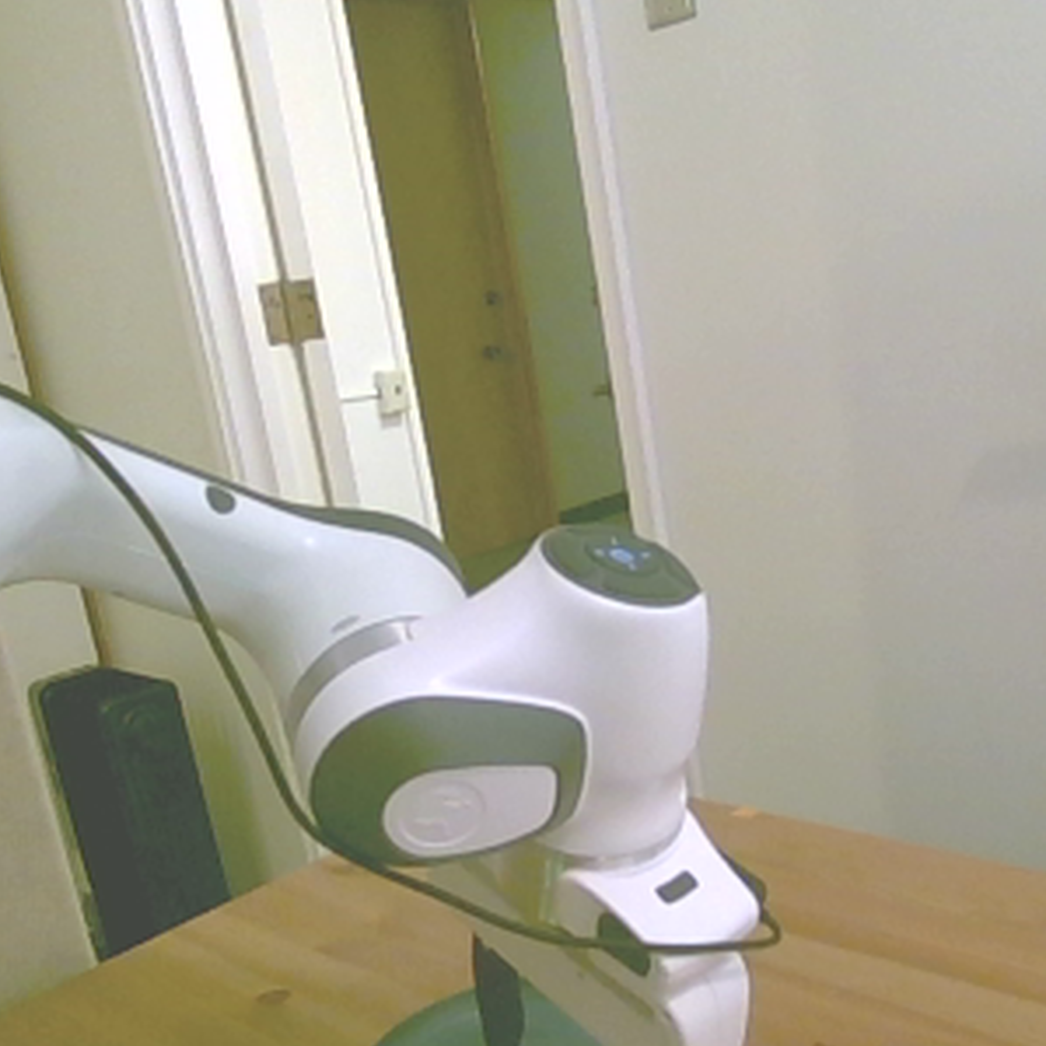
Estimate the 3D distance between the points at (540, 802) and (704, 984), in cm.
12.8
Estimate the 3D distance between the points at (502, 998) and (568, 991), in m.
0.078
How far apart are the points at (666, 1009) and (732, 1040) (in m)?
0.045
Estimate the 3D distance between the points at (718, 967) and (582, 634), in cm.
18.0
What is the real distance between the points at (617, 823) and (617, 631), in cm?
10.0
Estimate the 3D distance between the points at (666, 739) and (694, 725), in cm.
1.9
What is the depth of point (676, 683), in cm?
57.0
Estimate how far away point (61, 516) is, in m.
0.504
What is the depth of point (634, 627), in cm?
54.9
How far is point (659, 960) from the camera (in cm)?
59.1
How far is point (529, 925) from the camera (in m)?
0.679
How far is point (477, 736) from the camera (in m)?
0.526
